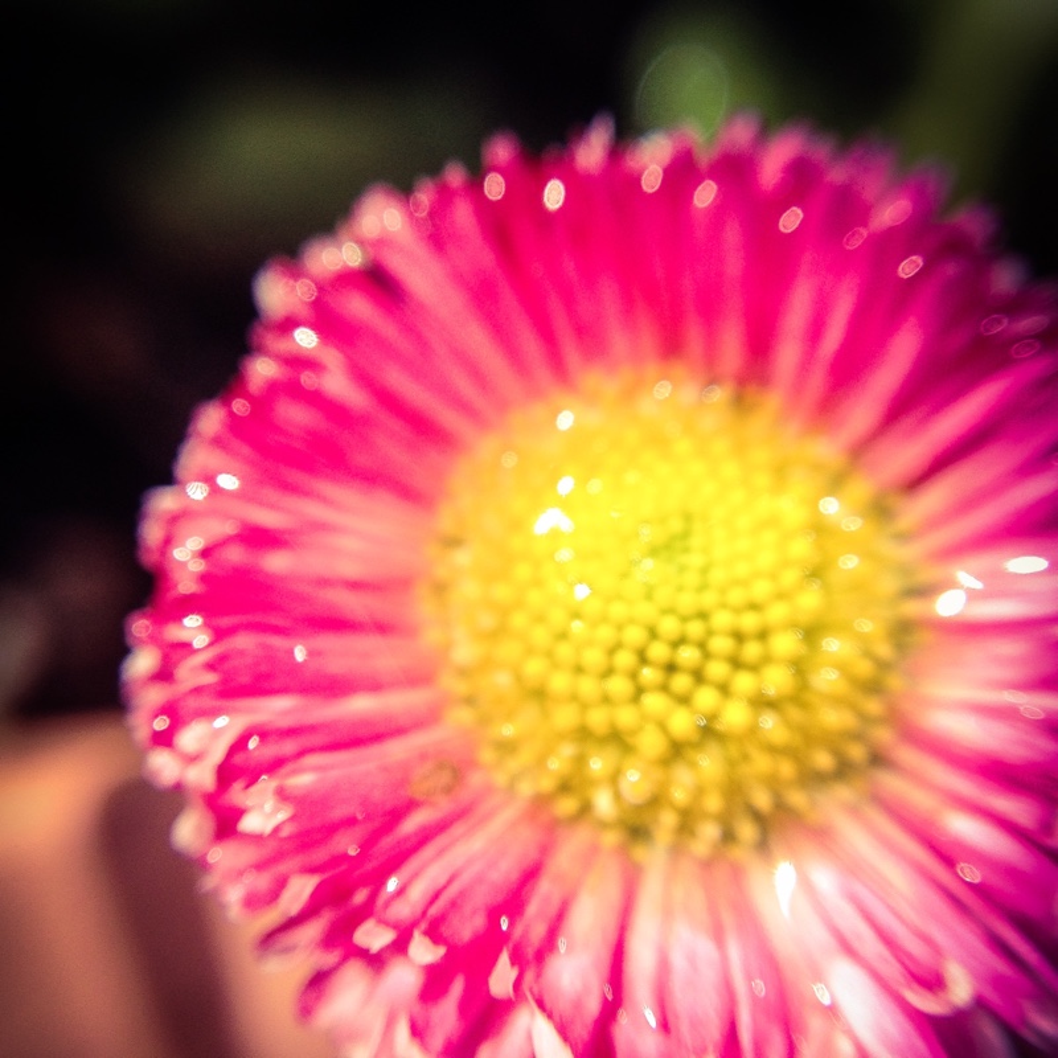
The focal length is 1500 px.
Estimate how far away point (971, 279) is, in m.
0.036
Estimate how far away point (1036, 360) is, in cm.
3.5
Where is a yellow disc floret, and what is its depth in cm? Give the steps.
Location: (665, 611)
Opposite edges: (455, 472), (876, 746)
Size in the image = √((876 - 455)² + (746 - 472)²) = 502 px
True size ≈ 1.3 cm
Depth = focal length · true size / size in the image = 1500 · 1.3 / 502 = 3.9 cm
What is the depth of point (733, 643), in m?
0.038
